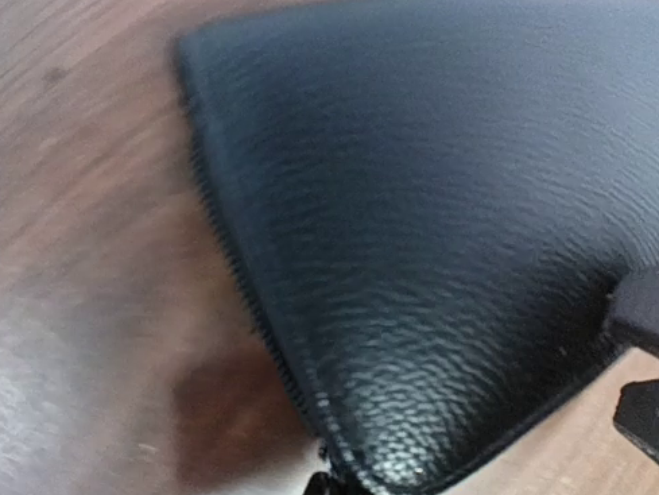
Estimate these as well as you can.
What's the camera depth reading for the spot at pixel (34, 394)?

3.5 in

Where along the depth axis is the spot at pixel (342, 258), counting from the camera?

3.2 in

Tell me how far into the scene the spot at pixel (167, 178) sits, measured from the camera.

3.9 in

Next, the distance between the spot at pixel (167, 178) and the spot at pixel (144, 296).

1.1 in

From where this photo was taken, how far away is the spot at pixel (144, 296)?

3.9 in

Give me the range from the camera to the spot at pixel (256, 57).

3.2 in

